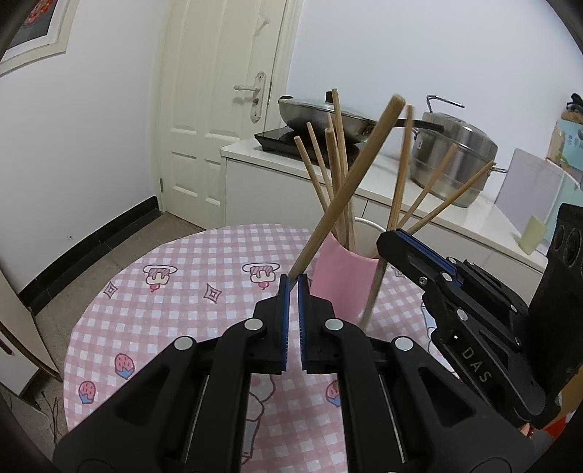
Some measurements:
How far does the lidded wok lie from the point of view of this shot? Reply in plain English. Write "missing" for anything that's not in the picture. The range from the camera to the lidded wok is 542 millimetres.
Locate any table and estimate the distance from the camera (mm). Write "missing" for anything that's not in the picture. <182, 291>, 261 millimetres
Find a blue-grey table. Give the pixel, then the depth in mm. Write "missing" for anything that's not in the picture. missing
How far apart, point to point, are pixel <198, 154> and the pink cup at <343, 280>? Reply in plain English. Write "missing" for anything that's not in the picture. From pixel <198, 154> to the pink cup at <343, 280> it is 1256 millimetres.
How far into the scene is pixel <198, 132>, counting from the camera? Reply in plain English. The distance between the lens and pixel <198, 132> is 1143 millimetres.
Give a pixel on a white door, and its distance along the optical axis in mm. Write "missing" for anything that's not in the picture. <219, 109>, 1031 millimetres
